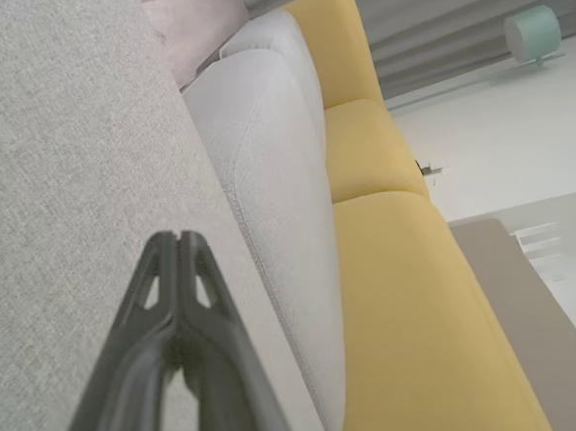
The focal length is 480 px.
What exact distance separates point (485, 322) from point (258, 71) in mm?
767

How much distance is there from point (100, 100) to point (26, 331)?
0.441 ft

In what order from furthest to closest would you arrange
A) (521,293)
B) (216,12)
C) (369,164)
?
(216,12) → (369,164) → (521,293)

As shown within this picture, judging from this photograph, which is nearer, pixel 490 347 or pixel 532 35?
pixel 490 347

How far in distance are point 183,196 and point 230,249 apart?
8.0cm

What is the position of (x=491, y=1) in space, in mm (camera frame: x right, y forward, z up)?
(1287, 3419, 1391)

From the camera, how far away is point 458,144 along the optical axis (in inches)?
103.60

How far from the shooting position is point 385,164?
1.905m

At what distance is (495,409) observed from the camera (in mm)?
914

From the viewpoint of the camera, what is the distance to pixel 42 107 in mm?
186

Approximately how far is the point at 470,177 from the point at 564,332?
0.999 metres

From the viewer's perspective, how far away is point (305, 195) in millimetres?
934

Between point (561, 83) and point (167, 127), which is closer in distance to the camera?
point (167, 127)

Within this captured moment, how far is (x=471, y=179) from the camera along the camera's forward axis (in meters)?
2.280

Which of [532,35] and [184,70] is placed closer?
[184,70]

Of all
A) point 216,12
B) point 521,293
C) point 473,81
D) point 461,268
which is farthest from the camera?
point 473,81

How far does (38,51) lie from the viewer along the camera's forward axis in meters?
0.196

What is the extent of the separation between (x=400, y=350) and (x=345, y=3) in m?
2.140

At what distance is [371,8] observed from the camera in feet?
11.211

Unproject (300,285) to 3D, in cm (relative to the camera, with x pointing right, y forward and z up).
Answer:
(1.6, 74.0, -10.4)

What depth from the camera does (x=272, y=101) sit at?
40.54 inches

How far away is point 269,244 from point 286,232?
5.8 centimetres

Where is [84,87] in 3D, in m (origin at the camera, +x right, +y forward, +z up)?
(-0.100, 0.224, 0.064)
